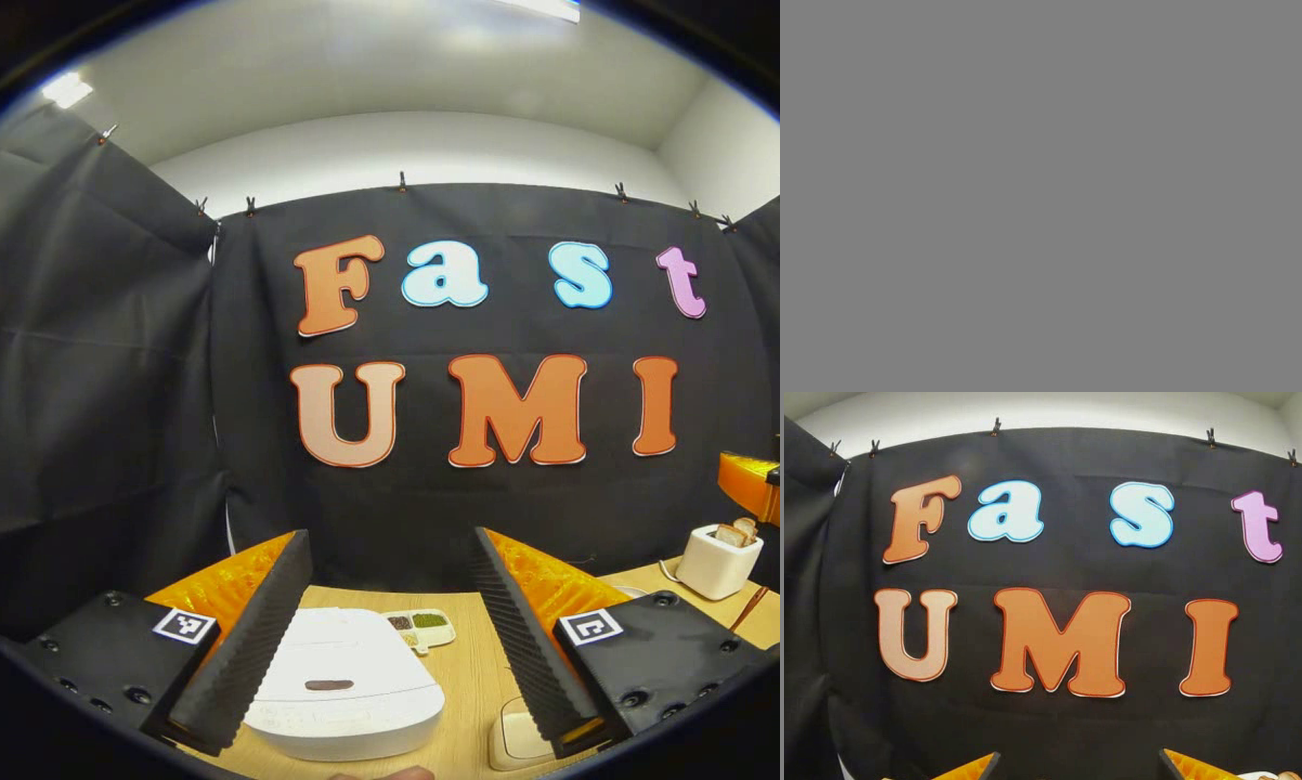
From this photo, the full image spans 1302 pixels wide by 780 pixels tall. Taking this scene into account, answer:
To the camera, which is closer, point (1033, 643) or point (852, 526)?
point (1033, 643)

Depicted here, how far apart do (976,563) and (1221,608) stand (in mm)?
722

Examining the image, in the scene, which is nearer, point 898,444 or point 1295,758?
point 1295,758

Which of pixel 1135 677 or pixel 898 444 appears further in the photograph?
pixel 898 444

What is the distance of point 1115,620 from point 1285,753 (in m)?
0.80

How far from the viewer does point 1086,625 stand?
2.624 ft

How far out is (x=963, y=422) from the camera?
3.545ft

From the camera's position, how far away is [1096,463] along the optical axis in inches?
35.99

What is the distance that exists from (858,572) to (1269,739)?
148.7cm

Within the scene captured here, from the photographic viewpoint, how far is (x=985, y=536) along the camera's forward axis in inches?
35.09

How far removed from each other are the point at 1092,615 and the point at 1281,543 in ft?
2.31

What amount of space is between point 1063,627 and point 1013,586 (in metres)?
0.19

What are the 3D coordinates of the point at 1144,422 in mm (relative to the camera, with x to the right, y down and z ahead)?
(372, -751, 1007)

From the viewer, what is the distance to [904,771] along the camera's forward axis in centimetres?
80.0

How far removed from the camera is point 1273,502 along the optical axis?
825 millimetres

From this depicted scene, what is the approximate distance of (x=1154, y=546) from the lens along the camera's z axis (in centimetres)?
83.0

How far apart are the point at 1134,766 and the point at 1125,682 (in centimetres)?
29.7

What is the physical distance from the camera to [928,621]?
0.85 metres

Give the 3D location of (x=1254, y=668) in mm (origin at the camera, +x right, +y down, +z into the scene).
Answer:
(619, 261, 714)

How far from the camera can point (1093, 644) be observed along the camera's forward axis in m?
0.79

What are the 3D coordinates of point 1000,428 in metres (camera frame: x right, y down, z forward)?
(-0.178, -0.697, 1.047)
